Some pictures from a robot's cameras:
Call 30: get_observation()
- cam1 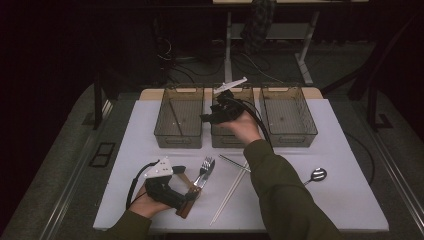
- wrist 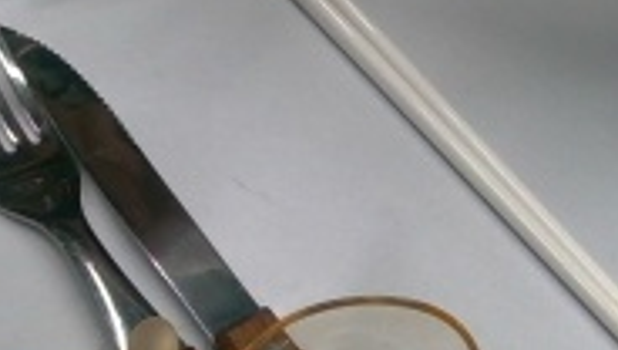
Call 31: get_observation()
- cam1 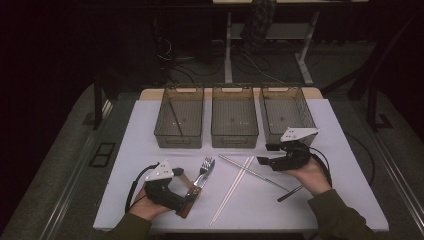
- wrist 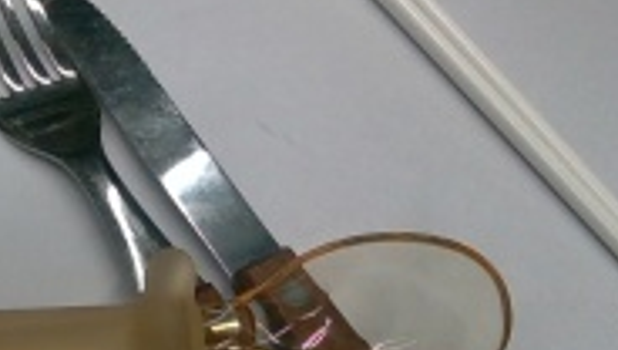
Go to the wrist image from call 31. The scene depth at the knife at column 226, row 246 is 145 mm.
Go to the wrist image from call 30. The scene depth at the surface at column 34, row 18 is 199 mm.
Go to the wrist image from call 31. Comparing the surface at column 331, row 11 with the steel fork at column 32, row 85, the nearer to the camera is the steel fork at column 32, row 85.
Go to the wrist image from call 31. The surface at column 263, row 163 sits 169 mm from the camera.
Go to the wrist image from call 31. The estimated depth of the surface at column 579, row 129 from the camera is 203 mm.
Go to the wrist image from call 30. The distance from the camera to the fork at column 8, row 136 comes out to 165 mm.
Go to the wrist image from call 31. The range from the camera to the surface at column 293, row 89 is 186 mm.
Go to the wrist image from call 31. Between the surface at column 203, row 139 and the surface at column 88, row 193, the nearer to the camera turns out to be the surface at column 88, row 193.
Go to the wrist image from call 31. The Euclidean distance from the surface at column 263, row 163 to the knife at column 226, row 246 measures 30 mm.
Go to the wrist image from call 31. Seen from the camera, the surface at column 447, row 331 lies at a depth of 153 mm.
